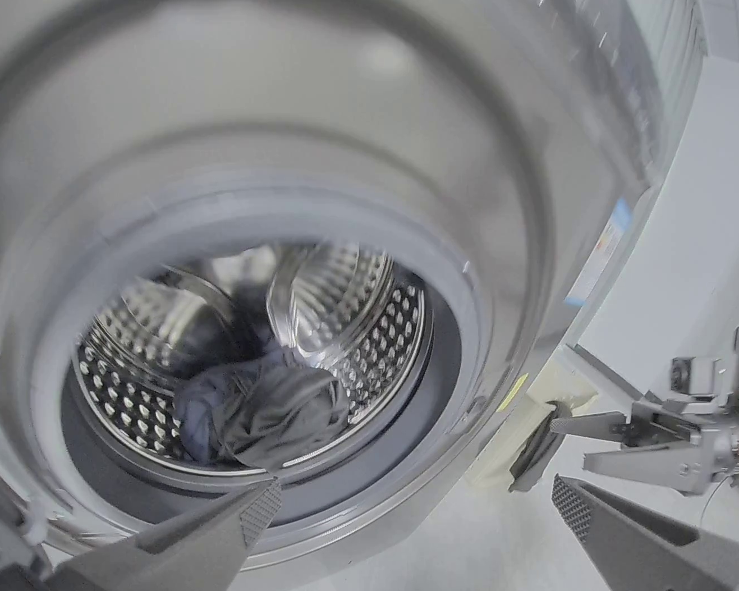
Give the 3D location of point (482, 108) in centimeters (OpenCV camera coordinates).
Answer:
(4.8, -8.7, 11.6)

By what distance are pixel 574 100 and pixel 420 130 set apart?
9.7 centimetres

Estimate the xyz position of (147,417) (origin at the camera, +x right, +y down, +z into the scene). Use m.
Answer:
(-0.328, 0.164, 0.351)

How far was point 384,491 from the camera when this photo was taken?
275 mm

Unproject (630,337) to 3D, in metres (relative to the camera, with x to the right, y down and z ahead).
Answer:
(1.765, 0.233, 1.497)

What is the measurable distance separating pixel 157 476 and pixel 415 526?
460 millimetres

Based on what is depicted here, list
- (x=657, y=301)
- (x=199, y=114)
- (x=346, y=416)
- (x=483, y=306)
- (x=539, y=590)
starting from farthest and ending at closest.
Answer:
(x=657, y=301) > (x=539, y=590) > (x=346, y=416) > (x=483, y=306) > (x=199, y=114)

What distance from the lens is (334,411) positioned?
33.0 centimetres

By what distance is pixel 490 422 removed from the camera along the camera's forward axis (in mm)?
312

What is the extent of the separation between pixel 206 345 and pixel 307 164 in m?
0.42

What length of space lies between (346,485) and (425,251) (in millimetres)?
275

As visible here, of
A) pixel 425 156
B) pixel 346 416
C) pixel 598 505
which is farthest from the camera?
pixel 346 416

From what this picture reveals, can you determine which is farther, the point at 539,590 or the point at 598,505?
the point at 539,590

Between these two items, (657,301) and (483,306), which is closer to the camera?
(483,306)

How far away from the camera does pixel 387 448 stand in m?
0.29

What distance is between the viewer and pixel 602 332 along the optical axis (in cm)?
167.3

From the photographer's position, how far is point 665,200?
1.30m

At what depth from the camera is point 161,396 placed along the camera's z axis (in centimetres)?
40.1

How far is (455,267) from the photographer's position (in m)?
0.16

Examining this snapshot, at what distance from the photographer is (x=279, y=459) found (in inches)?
11.21

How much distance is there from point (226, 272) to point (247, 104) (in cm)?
33.1

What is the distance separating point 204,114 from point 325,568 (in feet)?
1.87

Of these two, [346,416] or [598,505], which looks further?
[346,416]
